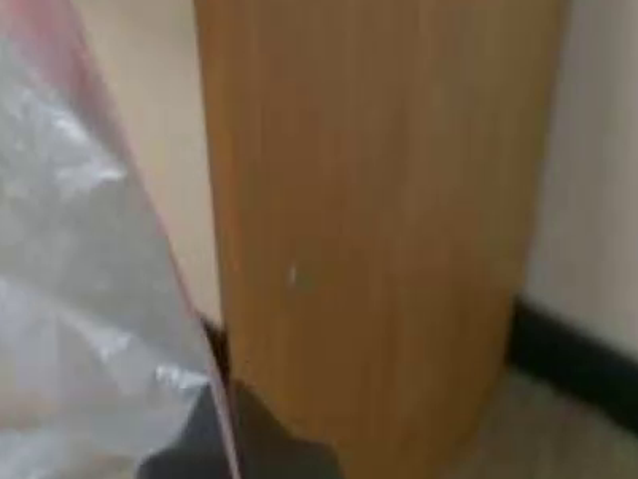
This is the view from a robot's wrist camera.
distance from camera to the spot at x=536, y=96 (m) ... 0.618
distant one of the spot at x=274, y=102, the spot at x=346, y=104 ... spot at x=346, y=104
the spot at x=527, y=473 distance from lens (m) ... 0.646
